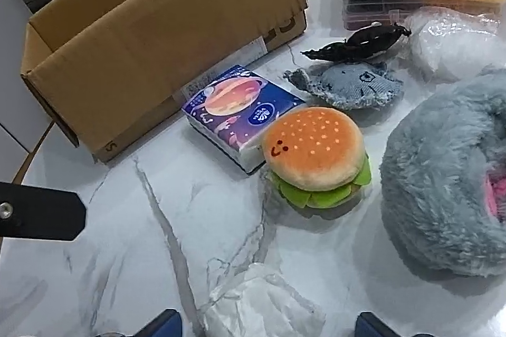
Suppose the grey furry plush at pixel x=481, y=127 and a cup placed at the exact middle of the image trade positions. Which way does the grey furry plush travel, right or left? Left
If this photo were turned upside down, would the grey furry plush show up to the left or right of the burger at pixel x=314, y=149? Left
